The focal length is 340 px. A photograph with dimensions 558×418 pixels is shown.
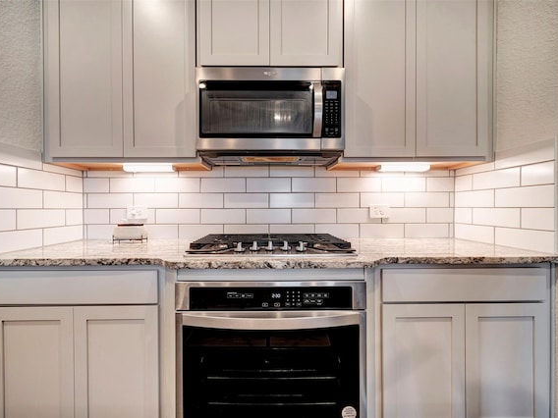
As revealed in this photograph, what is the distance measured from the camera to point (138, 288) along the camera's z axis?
137 centimetres

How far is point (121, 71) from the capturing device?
63.8 inches

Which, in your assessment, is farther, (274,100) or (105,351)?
(274,100)

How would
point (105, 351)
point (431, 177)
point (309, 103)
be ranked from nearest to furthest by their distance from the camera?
point (105, 351), point (309, 103), point (431, 177)

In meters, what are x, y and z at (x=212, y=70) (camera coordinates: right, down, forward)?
(-0.31, -0.66, 1.58)

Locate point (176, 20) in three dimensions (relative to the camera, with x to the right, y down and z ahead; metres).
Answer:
(-0.50, -0.92, 1.62)

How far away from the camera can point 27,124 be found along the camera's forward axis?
5.04 feet

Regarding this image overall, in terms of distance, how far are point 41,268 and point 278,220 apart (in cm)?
120

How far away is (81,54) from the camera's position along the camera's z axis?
5.29 ft

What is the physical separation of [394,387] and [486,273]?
2.00 feet

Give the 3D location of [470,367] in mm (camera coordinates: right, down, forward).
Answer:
(788, 655, 1410)

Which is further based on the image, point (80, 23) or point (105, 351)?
point (80, 23)

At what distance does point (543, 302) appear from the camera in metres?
1.43

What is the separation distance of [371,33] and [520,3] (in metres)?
0.65

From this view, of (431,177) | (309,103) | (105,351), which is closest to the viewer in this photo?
(105,351)

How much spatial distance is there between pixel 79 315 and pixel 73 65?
46.6 inches

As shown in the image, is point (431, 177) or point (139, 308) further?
point (431, 177)

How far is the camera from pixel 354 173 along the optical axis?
2.06 metres

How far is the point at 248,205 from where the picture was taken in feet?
6.66

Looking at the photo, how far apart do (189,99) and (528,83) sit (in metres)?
1.55

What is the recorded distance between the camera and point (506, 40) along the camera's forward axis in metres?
1.62

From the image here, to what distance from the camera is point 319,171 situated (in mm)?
2048

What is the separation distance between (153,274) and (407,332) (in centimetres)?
108
